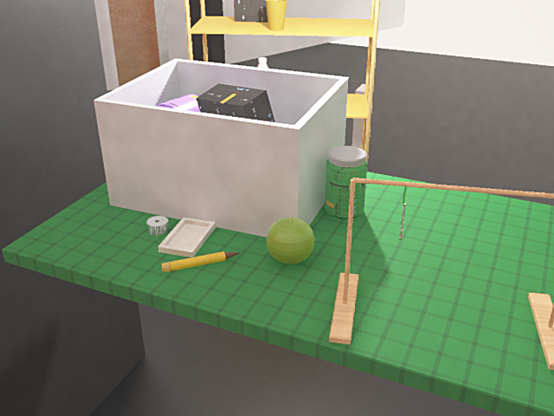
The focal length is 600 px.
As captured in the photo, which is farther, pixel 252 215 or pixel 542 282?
pixel 252 215

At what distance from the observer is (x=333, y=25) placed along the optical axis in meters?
2.224

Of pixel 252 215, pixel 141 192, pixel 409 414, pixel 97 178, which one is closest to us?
pixel 252 215

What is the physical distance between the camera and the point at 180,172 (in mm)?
1110

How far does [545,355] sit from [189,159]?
65.7 cm

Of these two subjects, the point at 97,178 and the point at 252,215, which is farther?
the point at 97,178

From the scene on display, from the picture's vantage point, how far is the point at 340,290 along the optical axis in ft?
3.098

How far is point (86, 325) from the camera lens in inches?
66.45

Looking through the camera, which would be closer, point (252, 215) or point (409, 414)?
point (252, 215)

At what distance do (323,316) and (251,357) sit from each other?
1147 millimetres

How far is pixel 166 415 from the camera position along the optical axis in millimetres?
1783

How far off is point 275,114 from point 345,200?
28.8 centimetres

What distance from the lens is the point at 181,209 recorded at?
3.776ft

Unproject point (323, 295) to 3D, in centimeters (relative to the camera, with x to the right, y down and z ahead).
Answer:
(7.3, 13.8, 95.4)

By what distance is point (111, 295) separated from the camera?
1.766 meters

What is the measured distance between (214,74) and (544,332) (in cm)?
83.8

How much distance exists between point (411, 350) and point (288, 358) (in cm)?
119.6

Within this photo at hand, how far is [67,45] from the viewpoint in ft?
4.617

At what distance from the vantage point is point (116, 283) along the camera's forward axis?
0.985 metres

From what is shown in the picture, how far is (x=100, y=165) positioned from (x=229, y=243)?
667mm

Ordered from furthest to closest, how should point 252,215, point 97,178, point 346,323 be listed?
point 97,178
point 252,215
point 346,323

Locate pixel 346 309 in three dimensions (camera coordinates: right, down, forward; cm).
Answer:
(10.4, 15.2, 90.3)

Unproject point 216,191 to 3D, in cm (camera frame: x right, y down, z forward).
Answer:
(-11.0, -2.9, 110.1)
